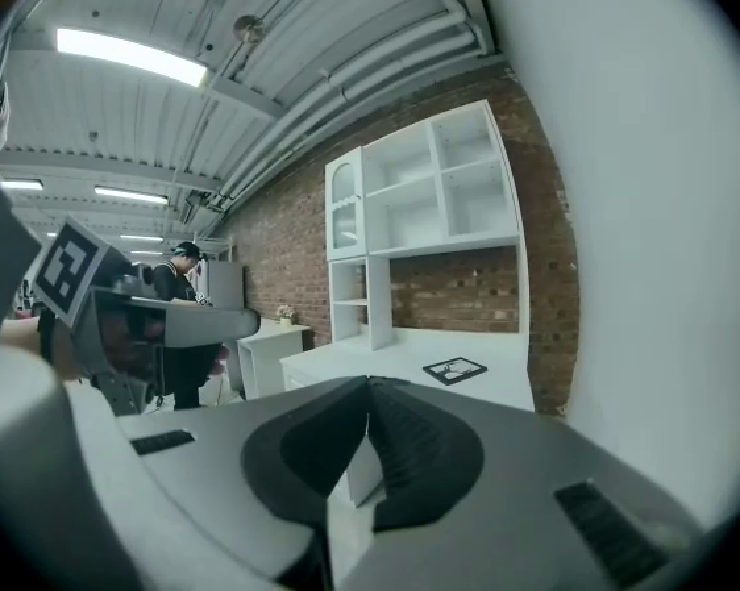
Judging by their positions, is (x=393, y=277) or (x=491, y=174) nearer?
(x=491, y=174)

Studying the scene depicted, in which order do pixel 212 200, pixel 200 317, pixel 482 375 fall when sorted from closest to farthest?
pixel 200 317 < pixel 482 375 < pixel 212 200

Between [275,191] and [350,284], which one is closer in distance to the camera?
[350,284]

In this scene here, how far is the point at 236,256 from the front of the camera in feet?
9.46

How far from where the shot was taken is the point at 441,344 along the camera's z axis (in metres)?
1.05

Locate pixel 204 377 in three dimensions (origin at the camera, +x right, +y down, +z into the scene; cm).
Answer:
(-15.2, 7.9, 14.7)

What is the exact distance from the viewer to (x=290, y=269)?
1.98m

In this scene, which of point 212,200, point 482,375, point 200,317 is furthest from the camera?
point 212,200

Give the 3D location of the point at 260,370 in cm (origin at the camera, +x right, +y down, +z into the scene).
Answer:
(-83.6, 58.8, 137.3)

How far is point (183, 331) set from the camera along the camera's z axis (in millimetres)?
111

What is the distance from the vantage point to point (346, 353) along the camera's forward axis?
3.335 ft

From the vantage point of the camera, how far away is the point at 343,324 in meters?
1.25

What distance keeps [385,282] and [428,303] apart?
0.962 ft

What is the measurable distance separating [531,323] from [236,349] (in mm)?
2319

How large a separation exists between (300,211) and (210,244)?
2426 millimetres

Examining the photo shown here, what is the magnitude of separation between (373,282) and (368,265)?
9.9 centimetres

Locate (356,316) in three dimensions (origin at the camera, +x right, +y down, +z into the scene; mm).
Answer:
(-94, 145, 1354)

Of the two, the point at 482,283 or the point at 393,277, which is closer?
the point at 482,283

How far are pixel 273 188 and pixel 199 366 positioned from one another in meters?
2.69

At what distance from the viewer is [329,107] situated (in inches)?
46.37

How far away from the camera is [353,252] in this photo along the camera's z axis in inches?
41.41

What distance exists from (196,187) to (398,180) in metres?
3.28

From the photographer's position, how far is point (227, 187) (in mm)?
2187
